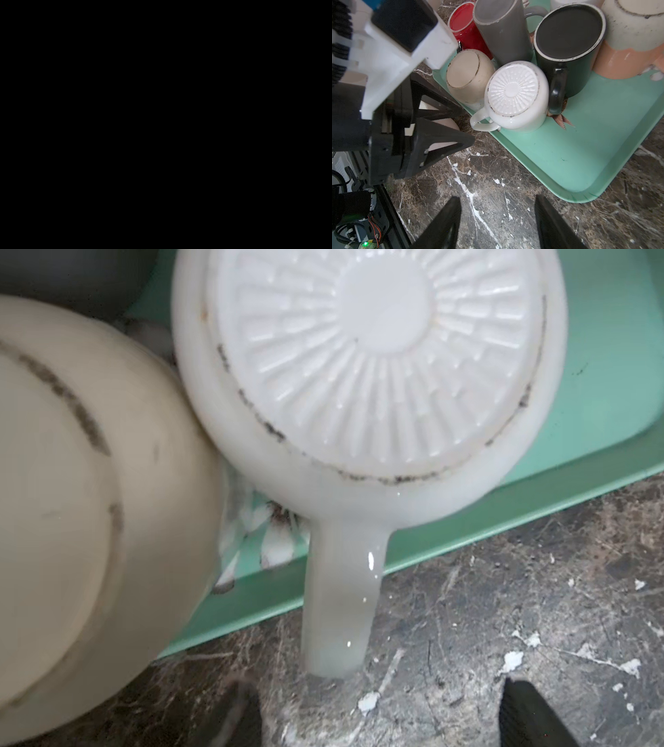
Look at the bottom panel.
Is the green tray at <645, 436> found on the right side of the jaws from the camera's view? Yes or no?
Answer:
yes
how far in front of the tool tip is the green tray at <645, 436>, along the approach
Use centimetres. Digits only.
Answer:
12.1
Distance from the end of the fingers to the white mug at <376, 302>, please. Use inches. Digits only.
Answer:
3.2
